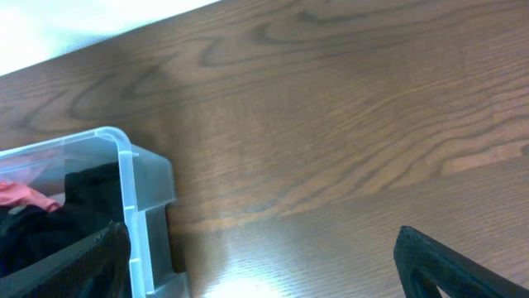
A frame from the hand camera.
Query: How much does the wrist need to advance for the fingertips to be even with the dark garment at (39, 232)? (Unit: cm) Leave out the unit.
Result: 21.7
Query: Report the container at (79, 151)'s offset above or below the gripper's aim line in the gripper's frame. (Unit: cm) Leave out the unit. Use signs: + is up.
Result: -6.2
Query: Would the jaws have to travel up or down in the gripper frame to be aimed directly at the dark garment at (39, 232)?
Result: down
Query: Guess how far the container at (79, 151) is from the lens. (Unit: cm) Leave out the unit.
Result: 31.0
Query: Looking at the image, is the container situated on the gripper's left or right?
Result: left
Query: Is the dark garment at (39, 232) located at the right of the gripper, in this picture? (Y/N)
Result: N
